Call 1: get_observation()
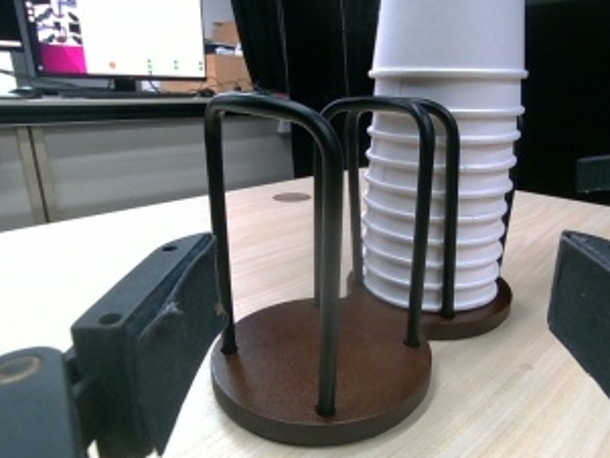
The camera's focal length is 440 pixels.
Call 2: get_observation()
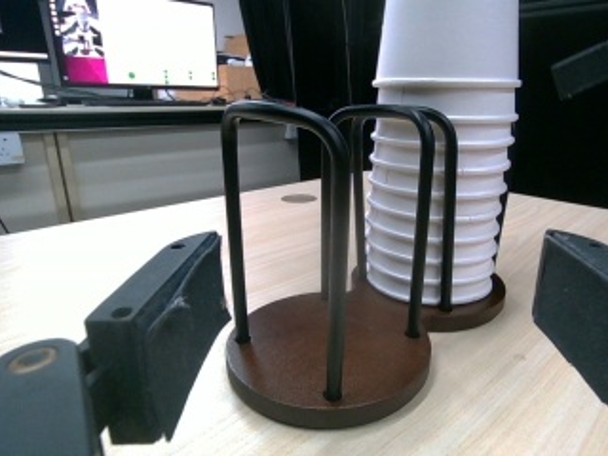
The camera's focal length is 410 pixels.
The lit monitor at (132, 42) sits 52.1 in from the camera.
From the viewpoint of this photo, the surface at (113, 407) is 2.5 in away.
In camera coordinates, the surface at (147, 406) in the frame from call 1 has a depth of 2.6 in.
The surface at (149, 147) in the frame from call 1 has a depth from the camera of 60.3 in.
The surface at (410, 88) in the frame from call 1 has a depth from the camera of 8.7 in.
